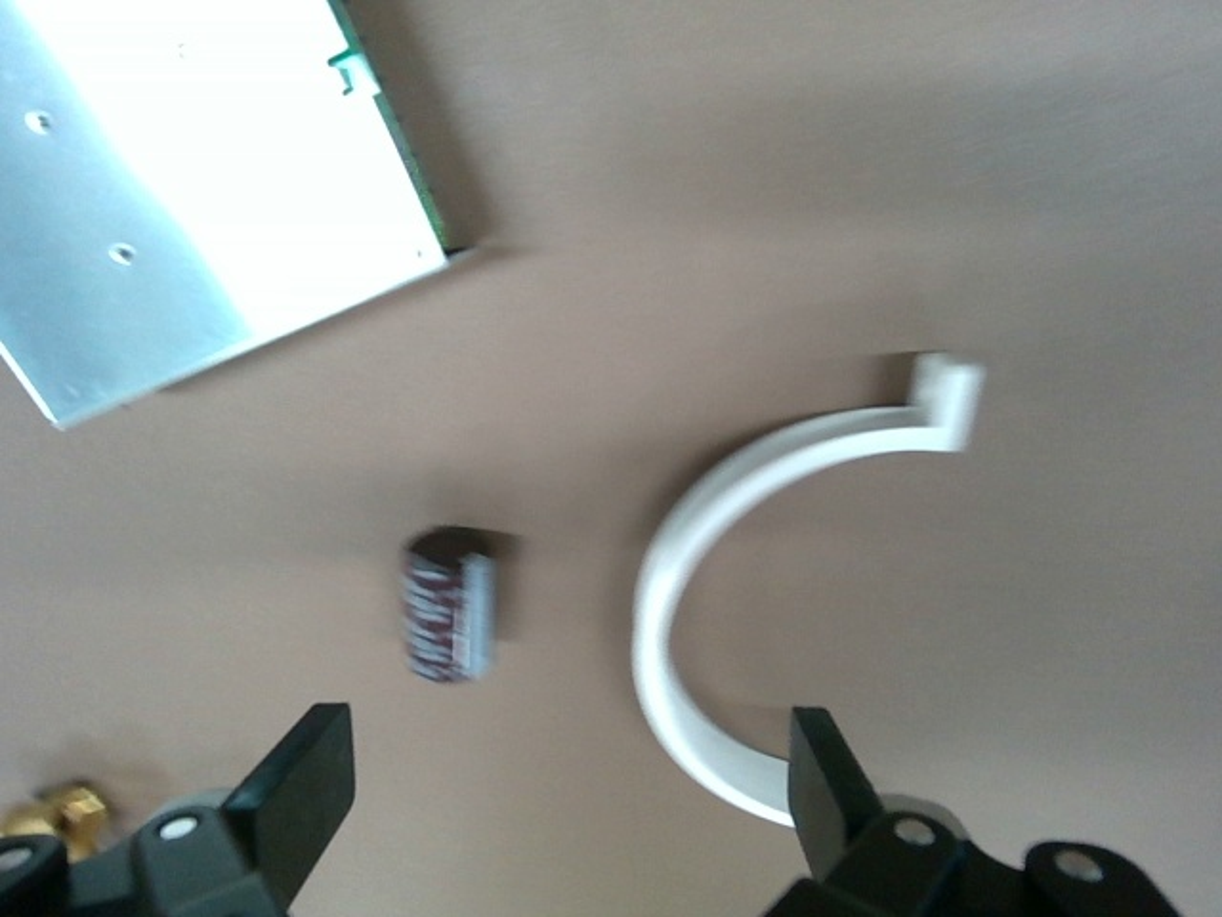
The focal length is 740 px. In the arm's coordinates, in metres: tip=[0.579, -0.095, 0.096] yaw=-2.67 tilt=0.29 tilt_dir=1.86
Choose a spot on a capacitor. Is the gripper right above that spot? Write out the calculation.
Capacitor: pixel (447, 562)
Going straight down, the gripper lands at: (602, 535)
Error right in the picture ≈ -0.048 m
Error up in the picture ≈ 0.002 m
Picture right, in the arm's axes = (cos(yaw), sin(yaw)) = (cos(-2.67), sin(-2.67)) = (-0.891, -0.454)
Picture up, in the arm's axes = (-sin(yaw), cos(yaw)) = (0.454, -0.891)
Move = error right · picture right + error up · picture up = -0.048 · (-0.891, -0.454) + 0.002 · (0.454, -0.891) = (0.044, 0.020) m
New position = tip + move = (0.579, -0.095) + (0.044, 0.020) = (0.623, -0.075) m
Length of the move = √(0.044² + 0.020²) = 0.048 m
Lined up (within 0.02 m)? 0.048 ≥ 0.02, so no
